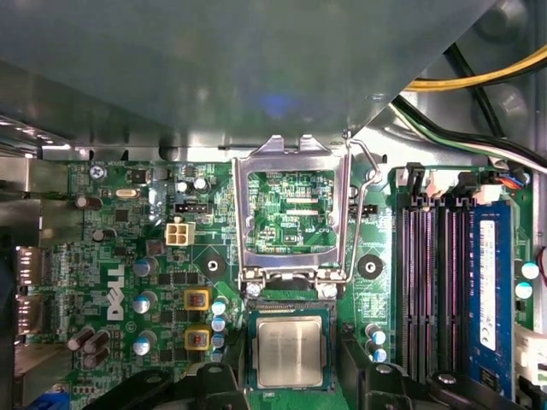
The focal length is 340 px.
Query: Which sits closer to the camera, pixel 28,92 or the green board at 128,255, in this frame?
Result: pixel 28,92
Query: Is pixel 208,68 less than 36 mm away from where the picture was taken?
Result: no
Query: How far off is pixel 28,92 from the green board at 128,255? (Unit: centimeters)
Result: 9 cm
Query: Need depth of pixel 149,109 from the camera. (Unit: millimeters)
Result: 110 mm
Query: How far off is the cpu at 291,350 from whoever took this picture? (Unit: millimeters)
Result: 152 mm
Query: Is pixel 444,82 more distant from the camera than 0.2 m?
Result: no
